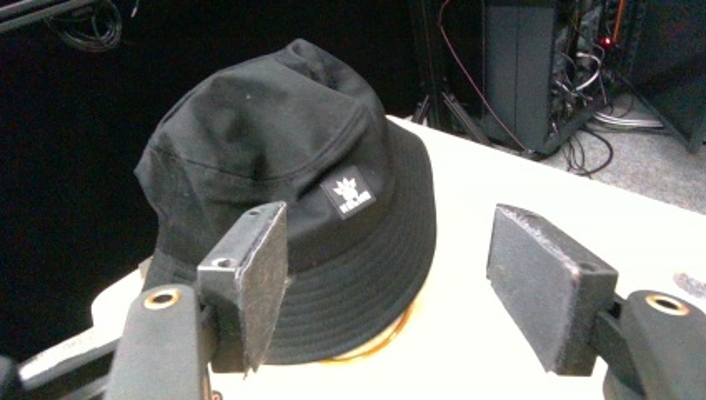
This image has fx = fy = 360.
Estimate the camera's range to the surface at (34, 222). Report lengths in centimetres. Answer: The estimated depth of the surface at (34, 222) from the camera is 97.4 centimetres.
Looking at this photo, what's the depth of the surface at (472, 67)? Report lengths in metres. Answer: The camera is separated from the surface at (472, 67) by 1.431 metres.
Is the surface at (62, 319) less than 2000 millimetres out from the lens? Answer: yep
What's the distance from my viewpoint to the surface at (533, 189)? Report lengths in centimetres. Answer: From the viewpoint of this photo, the surface at (533, 189) is 46.4 centimetres away.
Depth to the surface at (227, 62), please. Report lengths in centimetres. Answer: From where the picture was taken, the surface at (227, 62) is about 109.1 centimetres away.
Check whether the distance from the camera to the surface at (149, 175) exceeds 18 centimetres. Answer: yep
